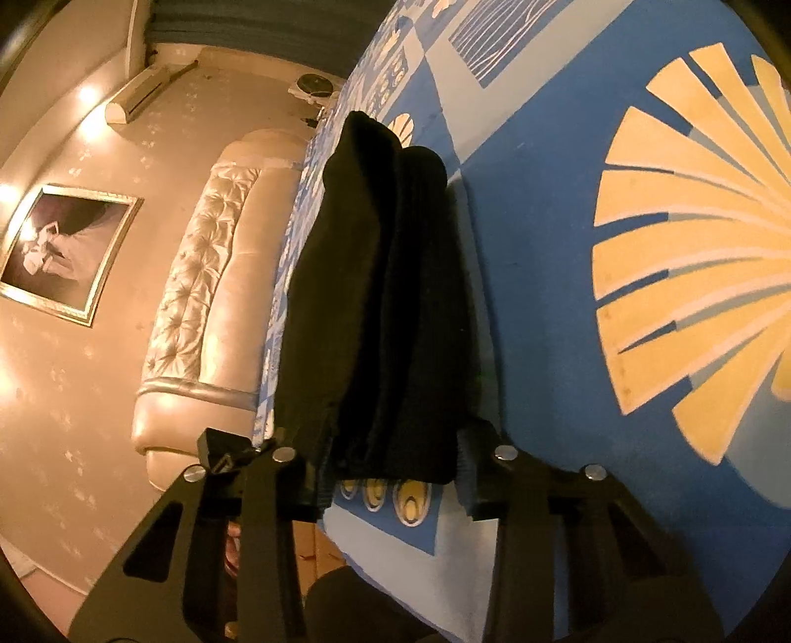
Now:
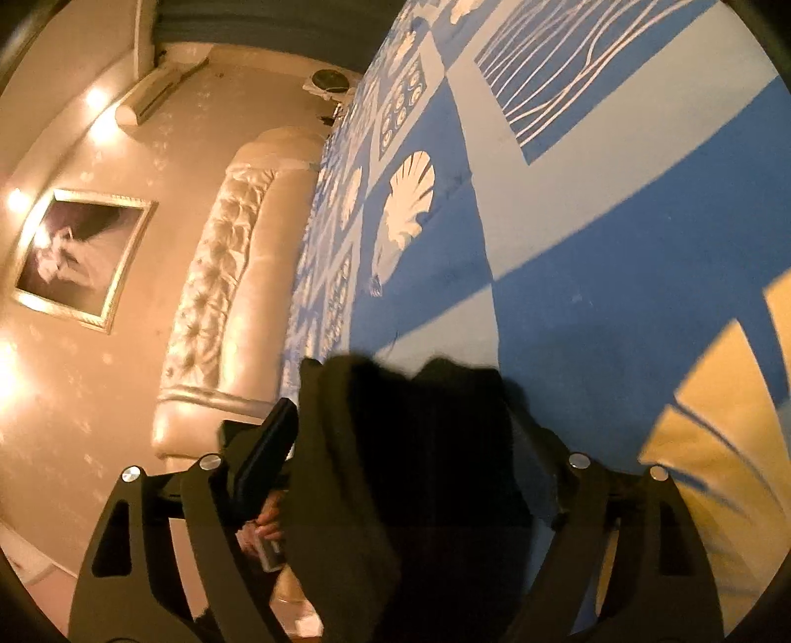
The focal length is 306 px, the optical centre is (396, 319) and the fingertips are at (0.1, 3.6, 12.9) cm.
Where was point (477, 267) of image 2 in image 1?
[449, 161]
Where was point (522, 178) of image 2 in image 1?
[480, 98]
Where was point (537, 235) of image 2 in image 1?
[490, 125]
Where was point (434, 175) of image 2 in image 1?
[413, 124]
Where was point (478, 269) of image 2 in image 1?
[449, 163]
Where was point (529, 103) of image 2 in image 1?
[486, 54]
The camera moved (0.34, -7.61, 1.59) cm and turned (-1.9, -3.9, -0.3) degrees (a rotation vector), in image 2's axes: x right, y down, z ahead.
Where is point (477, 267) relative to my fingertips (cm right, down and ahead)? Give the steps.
In image 1: (449, 161)
Lens distortion: too large to triangulate
Depth ≈ 14.9 cm
Right of the camera ≈ 4.1 cm
Down from the camera ≈ -2.6 cm
From the fingertips = (right, down, depth) − fingertips = (4.1, -2.6, 14.9) − (0.1, 3.6, 12.9) = (4.0, -6.2, 2.0) cm
Would closing now pinch that exact spot? no
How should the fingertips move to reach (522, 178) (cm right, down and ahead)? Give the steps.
In image 1: (480, 98)
Lens distortion: too large to triangulate
Depth ≈ 12.4 cm
Right of the camera ≈ 5.9 cm
Down from the camera ≈ -6.7 cm
From the fingertips = (right, down, depth) − fingertips = (5.9, -6.7, 12.4) − (0.1, 3.6, 12.9) = (5.8, -10.3, -0.5) cm
Would closing now pinch that exact spot? no
